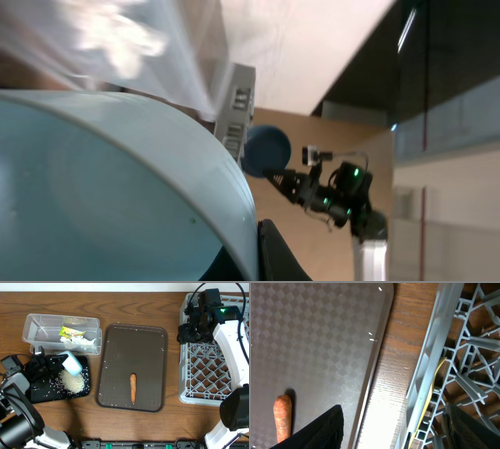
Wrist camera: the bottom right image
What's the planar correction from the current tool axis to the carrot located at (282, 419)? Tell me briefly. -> Roughly 18.9 cm to the left and 14.1 cm down.
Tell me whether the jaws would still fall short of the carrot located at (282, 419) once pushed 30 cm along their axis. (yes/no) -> no
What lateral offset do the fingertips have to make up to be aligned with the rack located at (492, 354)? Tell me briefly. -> Best guess: 13.9 cm to the right.
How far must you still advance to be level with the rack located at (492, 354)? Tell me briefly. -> 13.4 cm more.
